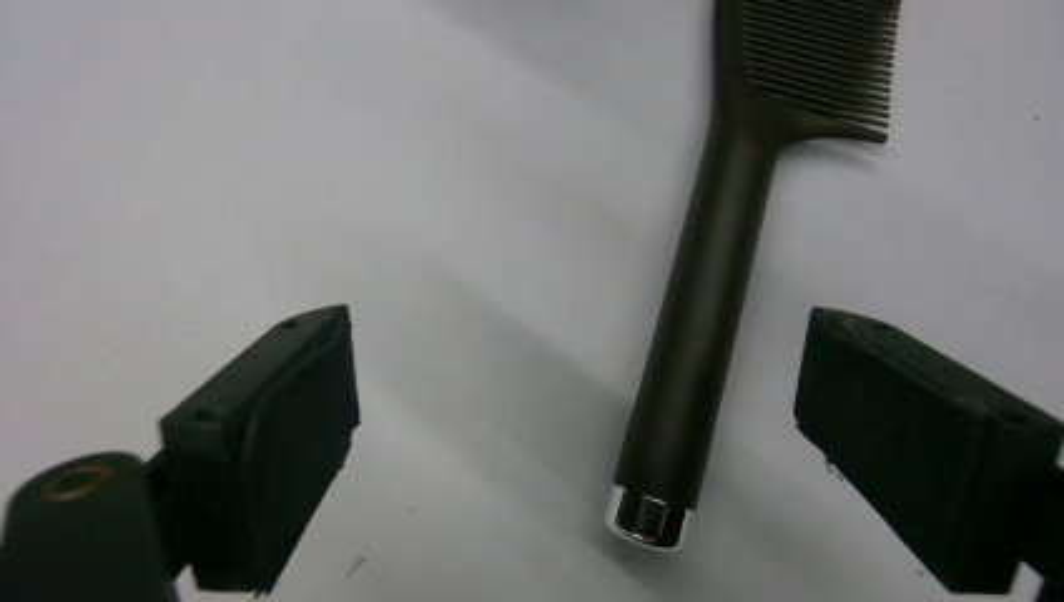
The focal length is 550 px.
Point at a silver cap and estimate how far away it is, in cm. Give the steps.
Pixel: (643, 520)
Opposite edges: (608, 508), (684, 534)
Size in pixels = sqrt((684 - 608)**2 + (534 - 508)**2) = 80 px
Physical size ~ 1.8 cm
Distance = focal length * physical size / size in pixels = 550 * 1.8 / 80 = 12.4 cm
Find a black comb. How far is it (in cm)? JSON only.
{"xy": [804, 51], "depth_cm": 15.0}
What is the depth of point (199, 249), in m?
0.160
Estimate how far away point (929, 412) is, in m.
0.068
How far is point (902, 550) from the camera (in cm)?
12.9
